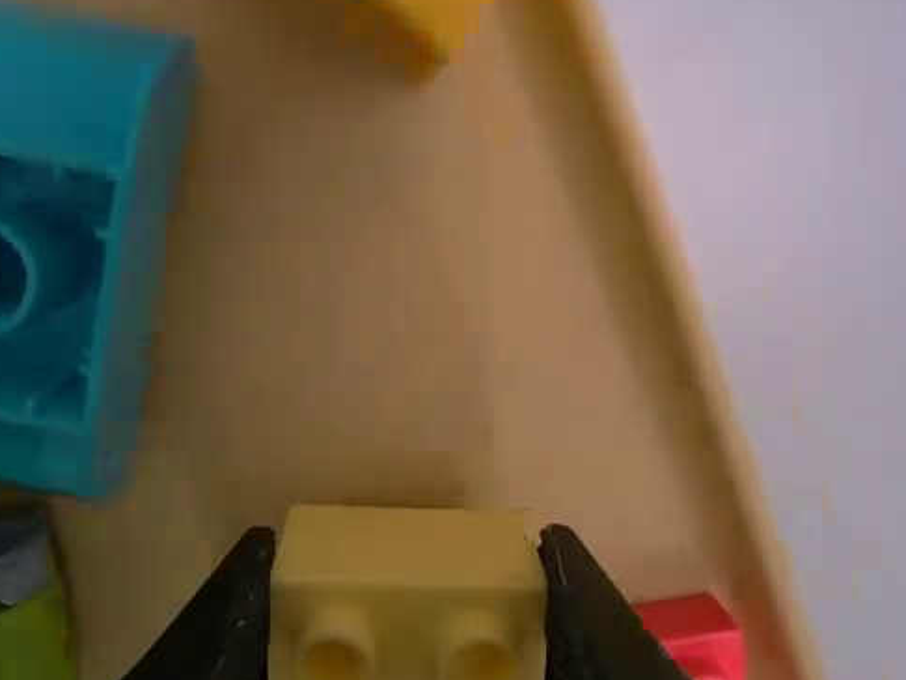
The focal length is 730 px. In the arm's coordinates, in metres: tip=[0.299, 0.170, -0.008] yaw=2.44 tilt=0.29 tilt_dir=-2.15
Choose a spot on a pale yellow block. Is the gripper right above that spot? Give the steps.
Pale yellow block: pixel (405, 610)
Spot straight below the gripper: (394, 572)
Gap right in the image ≈ 0.002 m
Gap up in the image ≈ 0.003 m
Image right, in the arm's axes = (cos(yaw), sin(yaw)) = (cos(2.44), sin(2.44)) = (-0.764, 0.645)
Image up, in the arm's axes = (-sin(yaw), cos(yaw)) = (-0.645, -0.764)
Move = gap right · image right + gap up · image up = 0.002 · (-0.764, 0.645) + 0.003 · (-0.645, -0.764) = (-0.003, -0.001) m
New position = tip + move = (0.299, 0.170) + (-0.003, -0.001) = (0.296, 0.169) m
Length of the move = √((-0.003)² + (-0.001)²) = 0.003 m
Lined up (within 0.02 m)? 0.003 < 0.02, so yes
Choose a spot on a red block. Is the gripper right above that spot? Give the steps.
Red block: pixel (696, 628)
Spot straight below the gripper: (394, 572)
Gap right in the image ≈ 0.046 m
Gap up in the image ≈ -0.017 m
Image right, in the arm's axes = (cos(yaw), sin(yaw)) = (cos(2.44), sin(2.44)) = (-0.764, 0.645)
Image up, in the arm's axes = (-sin(yaw), cos(yaw)) = (-0.645, -0.764)
Move = gap right · image right + gap up · image up = 0.046 · (-0.764, 0.645) + (-0.017) · (-0.645, -0.764) = (-0.024, 0.043) m
New position = tip + move = (0.299, 0.170) + (-0.024, 0.043) = (0.275, 0.213) m
Length of the move = √((-0.024)² + 0.043²) = 0.049 m
Lined up (within 0.02 m)? 0.049 ≥ 0.02, so no
